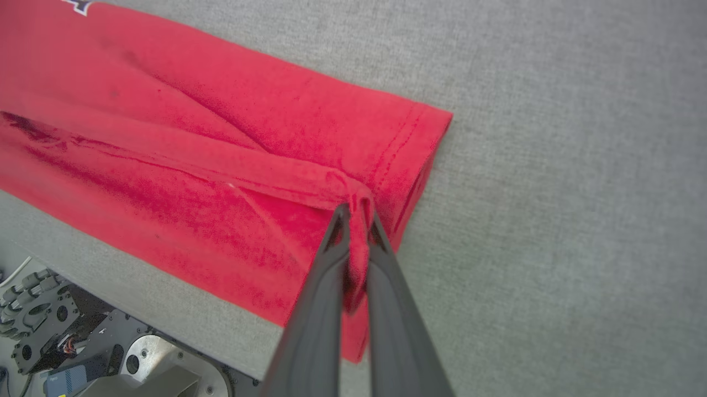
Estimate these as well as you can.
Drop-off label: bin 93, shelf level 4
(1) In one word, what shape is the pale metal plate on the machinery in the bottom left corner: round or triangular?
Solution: round
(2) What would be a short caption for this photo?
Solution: Robot gripper pinching red cloth
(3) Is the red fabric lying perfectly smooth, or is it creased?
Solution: creased
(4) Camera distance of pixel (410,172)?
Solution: 4.9 inches
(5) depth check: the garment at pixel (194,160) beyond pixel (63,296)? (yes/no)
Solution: No
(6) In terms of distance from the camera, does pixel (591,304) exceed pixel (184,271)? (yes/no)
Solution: No
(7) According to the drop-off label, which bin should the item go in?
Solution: bin 93
